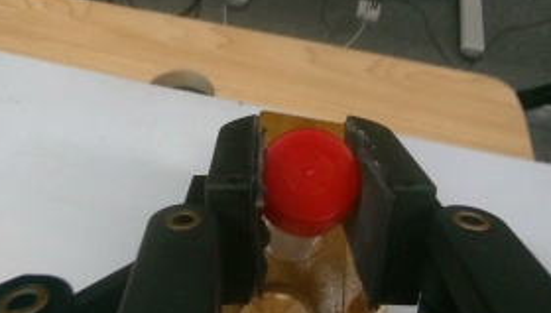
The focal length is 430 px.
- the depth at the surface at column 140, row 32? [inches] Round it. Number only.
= 13
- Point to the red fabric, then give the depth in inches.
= Not found
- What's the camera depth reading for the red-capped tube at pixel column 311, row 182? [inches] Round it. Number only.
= 3
